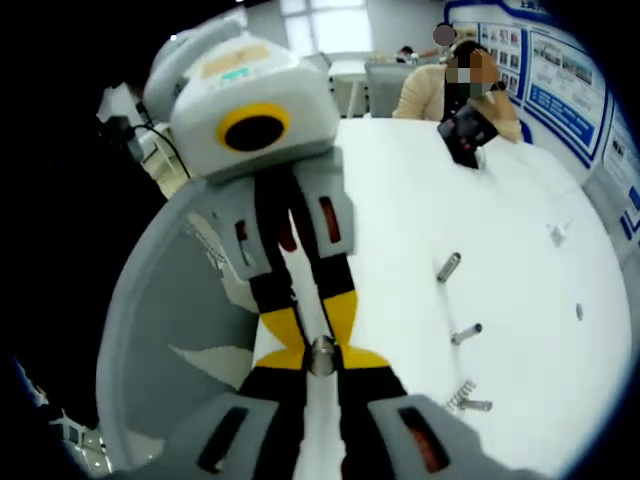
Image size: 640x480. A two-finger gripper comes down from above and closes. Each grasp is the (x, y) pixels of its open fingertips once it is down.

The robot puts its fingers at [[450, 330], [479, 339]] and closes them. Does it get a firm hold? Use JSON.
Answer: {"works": true}

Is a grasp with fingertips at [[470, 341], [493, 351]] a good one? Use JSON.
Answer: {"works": false, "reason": "finger_hits_object"}

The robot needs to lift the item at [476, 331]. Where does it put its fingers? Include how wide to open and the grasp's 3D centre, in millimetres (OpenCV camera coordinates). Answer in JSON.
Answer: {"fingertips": [[460, 321], [470, 347]], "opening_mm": 34, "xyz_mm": [161, 98, 183]}

